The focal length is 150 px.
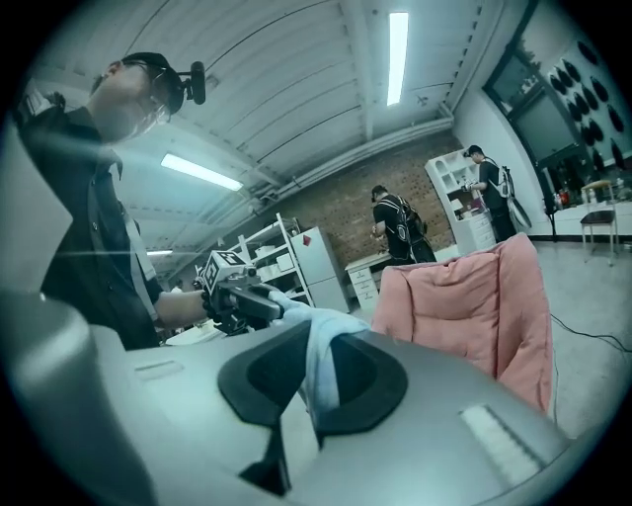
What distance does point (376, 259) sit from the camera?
6.979 ft

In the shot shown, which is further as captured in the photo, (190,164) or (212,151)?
(212,151)

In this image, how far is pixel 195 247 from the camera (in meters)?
3.87

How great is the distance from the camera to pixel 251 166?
206.4 centimetres

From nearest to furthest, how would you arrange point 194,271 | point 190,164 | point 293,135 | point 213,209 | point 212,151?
point 190,164 < point 212,151 < point 293,135 < point 213,209 < point 194,271

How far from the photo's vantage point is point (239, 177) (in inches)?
93.17

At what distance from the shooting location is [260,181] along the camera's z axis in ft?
9.00

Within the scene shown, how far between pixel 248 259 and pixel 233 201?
1.24m

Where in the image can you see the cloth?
(321, 371)

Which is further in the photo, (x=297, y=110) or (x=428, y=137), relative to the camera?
(x=428, y=137)

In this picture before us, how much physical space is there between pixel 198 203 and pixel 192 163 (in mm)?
1551

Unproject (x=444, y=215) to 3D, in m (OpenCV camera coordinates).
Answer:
(2.306, -0.583, 2.213)

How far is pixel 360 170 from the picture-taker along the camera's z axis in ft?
8.75

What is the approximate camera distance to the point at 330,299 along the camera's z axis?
233.7 cm

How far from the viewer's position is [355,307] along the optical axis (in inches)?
94.68

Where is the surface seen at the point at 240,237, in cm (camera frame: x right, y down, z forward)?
(-158.7, -20.6, 281.5)

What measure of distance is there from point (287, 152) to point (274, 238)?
1771mm

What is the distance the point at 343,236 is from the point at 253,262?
1830 mm
